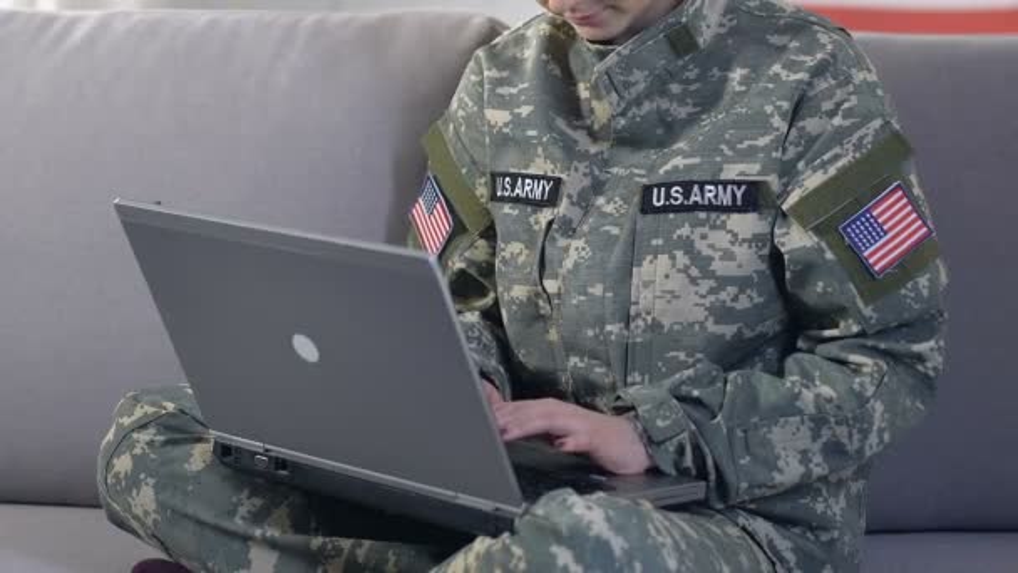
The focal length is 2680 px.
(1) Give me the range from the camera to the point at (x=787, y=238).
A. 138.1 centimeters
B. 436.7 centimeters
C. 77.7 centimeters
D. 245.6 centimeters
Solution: D. 245.6 centimeters
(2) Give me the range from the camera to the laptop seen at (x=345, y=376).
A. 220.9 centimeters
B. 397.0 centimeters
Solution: A. 220.9 centimeters
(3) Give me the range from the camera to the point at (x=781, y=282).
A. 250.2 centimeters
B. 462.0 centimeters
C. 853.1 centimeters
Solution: A. 250.2 centimeters
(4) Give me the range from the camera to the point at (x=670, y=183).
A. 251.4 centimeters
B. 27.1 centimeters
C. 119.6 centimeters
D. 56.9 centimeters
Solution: A. 251.4 centimeters
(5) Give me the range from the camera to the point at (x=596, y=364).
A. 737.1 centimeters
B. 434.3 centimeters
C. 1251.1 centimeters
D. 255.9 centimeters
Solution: D. 255.9 centimeters
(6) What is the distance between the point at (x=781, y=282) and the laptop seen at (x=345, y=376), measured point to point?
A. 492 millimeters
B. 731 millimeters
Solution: A. 492 millimeters
